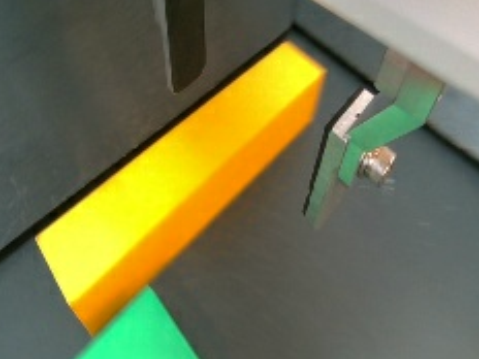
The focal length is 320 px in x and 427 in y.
[request] What does the yellow bar measure lengthwise?
A) 0.398 m
B) 0.198 m
C) 0.800 m
[reply] B
[request] Let me know the depth of the yellow bar.
A) 0.309 m
B) 0.090 m
C) 0.573 m
D) 0.167 m
[reply] D
